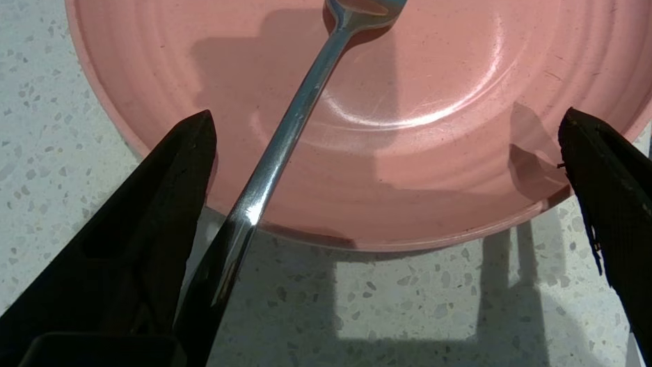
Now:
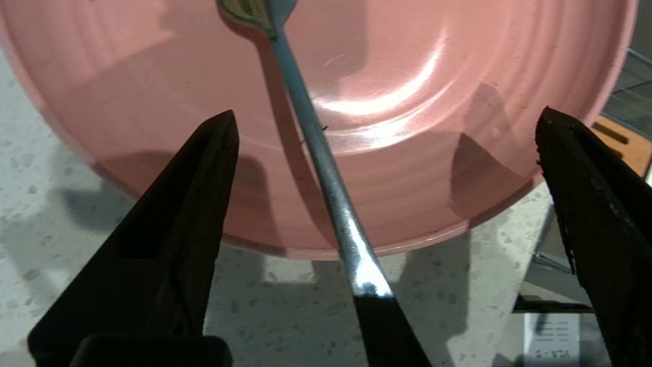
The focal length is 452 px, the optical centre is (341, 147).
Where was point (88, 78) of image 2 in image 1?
[168, 113]
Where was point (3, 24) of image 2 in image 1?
[93, 71]
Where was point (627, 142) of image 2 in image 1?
out of view
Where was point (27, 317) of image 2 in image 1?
hidden
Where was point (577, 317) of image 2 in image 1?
out of view
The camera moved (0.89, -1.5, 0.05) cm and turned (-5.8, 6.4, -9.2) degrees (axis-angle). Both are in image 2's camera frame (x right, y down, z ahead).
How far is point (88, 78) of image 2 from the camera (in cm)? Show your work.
Same point in image 1: (168, 113)
Lens distortion: small
With the camera's turn undone = (168, 113) rotated by (5.8, -6.4, 9.2) degrees = (116, 30)
Disparity in y = 30 - 78 = -48 px
Pixels from centre = 30 - 147 = -117 px
Depth = (focal length × move down - pixels from centre × move ahead) / disparity = (452 × (-1.5) - (-117) × 0.05) / (-48) = (-678 - (-5.85)) / (-48) = -672.15 / (-48) = 14.0 cm
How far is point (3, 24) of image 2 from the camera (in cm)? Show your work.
Same point in image 1: (93, 71)
Lens distortion: small
With the camera's turn undone = (93, 71) rotated by (5.8, -6.4, 9.2) degrees = (36, -32)
Disparity in y = -32 - 24 = -56 px
Pixels from centre = -32 - 147 = -179 px
Depth = (focal length × move down - pixels from centre × move ahead) / disparity = (452 × (-1.5) - (-179) × 0.05) / (-56) = (-678 - (-8.95)) / (-56) = -669.05 / (-56) = 11.9 cm
